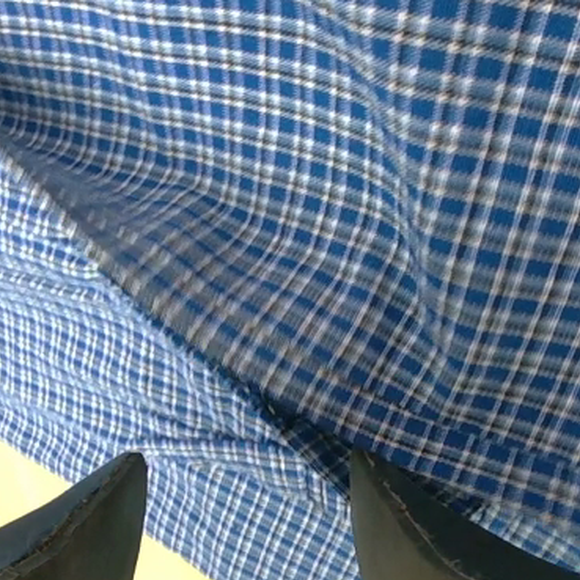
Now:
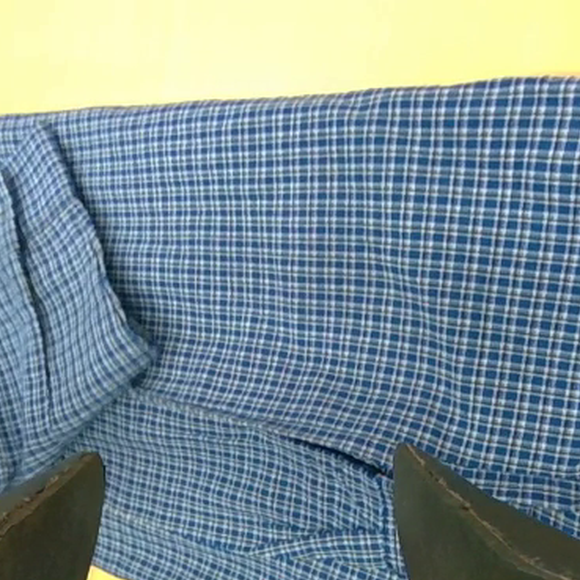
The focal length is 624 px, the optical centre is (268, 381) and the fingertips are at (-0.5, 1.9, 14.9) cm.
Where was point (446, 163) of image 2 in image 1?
out of view
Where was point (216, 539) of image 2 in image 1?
[87, 420]
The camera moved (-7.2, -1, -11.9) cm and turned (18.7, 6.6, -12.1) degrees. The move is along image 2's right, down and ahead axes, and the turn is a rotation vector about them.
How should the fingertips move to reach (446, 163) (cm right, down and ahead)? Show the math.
Same point in image 1: out of view, so can't triangulate
Depth by eye ≈ 24.3 cm
Right of the camera = (x - centre x) * depth / focal length = (446 - 268) * 24.3 / 624 = 6.9 cm
Down from the camera = (y - centre y) * depth / focal length = (163 - 381) * 24.3 / 624 = -8.5 cm
From the fingertips = (right, down, depth) - fingertips = (6.9, -8.5, 24.3) - (-0.5, 1.9, 14.9) = (7.4, -10.4, 9.4) cm
Between the fingers? no
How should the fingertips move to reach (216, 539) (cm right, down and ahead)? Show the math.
Same point in image 1: (87, 420)
Lens distortion: small
With the camera's turn undone = (87, 420) rotated by (-18.7, -6.6, 12.1) degrees = (-38, 588)
Shift in x = -38 - 216 = -254 px
Pixels from centre = -38 - 268 = -306 px
Depth = (focal length * move right - pixels from centre * move ahead) / shift = (624 * (-7.2) - (-306) * (-11.9)) / (-254) = (-4492.8 - 3641.4) / (-254) = -8134.2 / (-254) = 32.0 cm
Right of the camera = (x - centre x) * depth / focal length = (216 - 268) * 32.0 / 624 = -2.7 cm
Down from the camera = (y - centre y) * depth / focal length = (539 - 381) * 32.0 / 624 = 8.1 cm
From the fingertips = (right, down, depth) - fingertips = (-2.7, 8.1, 32.0) - (-0.5, 1.9, 14.9) = (-2.2, 6.2, 17.1) cm
Between the fingers? no
